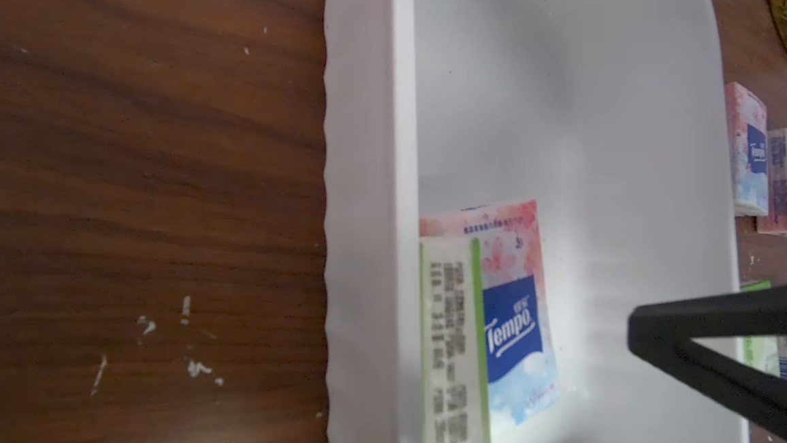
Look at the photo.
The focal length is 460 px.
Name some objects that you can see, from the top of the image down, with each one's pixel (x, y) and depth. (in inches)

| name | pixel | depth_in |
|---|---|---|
| Tempo tissue pack | [746, 114] | 11.4 |
| Tempo tissue pack | [522, 370] | 6.5 |

